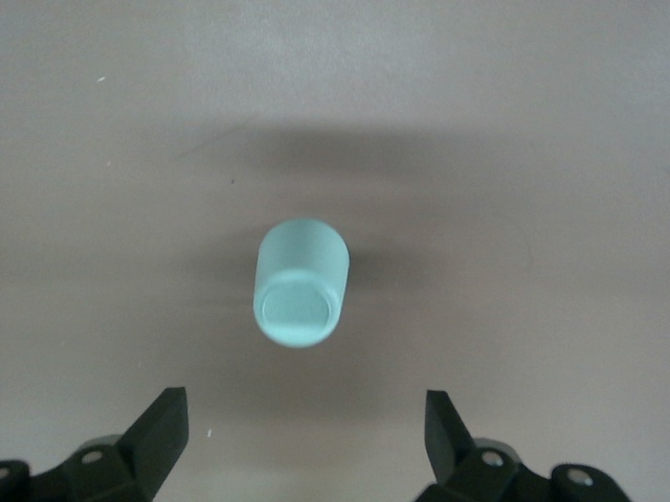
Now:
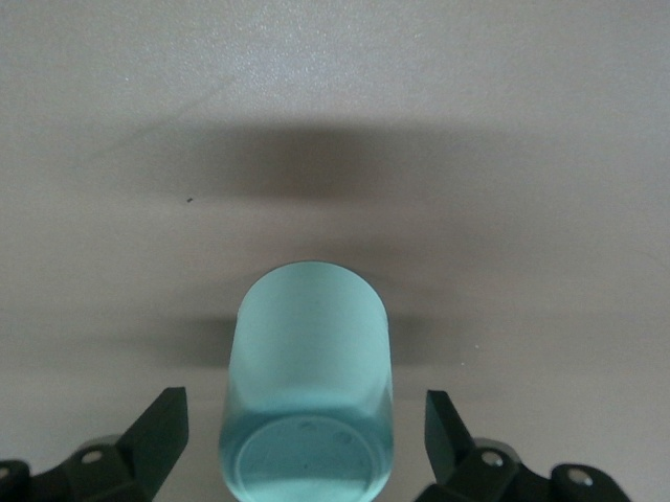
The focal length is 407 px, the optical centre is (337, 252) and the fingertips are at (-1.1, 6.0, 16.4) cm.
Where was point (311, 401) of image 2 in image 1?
[299, 275]
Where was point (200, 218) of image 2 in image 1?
[239, 193]
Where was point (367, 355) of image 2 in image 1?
[332, 263]
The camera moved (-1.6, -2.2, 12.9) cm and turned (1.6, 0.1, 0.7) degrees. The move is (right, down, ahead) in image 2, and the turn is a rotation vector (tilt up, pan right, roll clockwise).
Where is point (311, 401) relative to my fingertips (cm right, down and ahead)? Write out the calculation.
Same point in image 1: (299, 275)
Lens distortion: small
With the camera's turn undone = (299, 275) rotated by (-1.6, -0.1, -0.7) degrees = (299, 287)
Shift in y = 287 − 401 = -114 px
Pixels from centre = 287 − 252 = 35 px
Depth = (focal length × move down − pixels from centre × move ahead) ÷ shift = (407 × (-2.2) − 35 × 12.9) ÷ (-114) = (-895.4 − 451.5) ÷ (-114) = -1346.9 ÷ (-114) = 11.8 cm
Right of the camera = (x − centre x) × depth ÷ focal length = (311 − 337) × 11.8 ÷ 407 = -0.8 cm
Down from the camera = (y − centre y) × depth ÷ focal length = (401 − 252) × 11.8 ÷ 407 = 4.3 cm
Offset = (right, down, depth) − fingertips = (-0.8, 4.3, 11.8) − (-1.1, 6.0, 16.4) = (0.3, -1.7, -4.6) cm
If I closed now, would that point be between the fingertips? no
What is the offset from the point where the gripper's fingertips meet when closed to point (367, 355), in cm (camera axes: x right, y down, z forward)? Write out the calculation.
Same point in image 1: (332, 263)
Lens distortion: small
With the camera's turn undone = (332, 263) rotated by (-1.6, -0.1, -0.7) degrees = (331, 274)
Shift in y = 274 − 355 = -81 px
Pixels from centre = 274 − 252 = 22 px
Depth = (focal length × move down − pixels from centre × move ahead) ÷ shift = (407 × (-2.2) − 22 × 12.9) ÷ (-81) = (-895.4 − 283.8) ÷ (-81) = -1179.2 ÷ (-81) = 14.6 cm
Right of the camera = (x − centre x) × depth ÷ focal length = (367 − 337) × 14.6 ÷ 407 = 1.1 cm
Down from the camera = (y − centre y) × depth ÷ focal length = (355 − 252) × 14.6 ÷ 407 = 3.7 cm
Offset = (right, down, depth) − fingertips = (1.1, 3.7, 14.6) − (-1.1, 6.0, 16.4) = (2.2, -2.3, -1.8) cm
If I closed now, would that point be between the fingertips? no
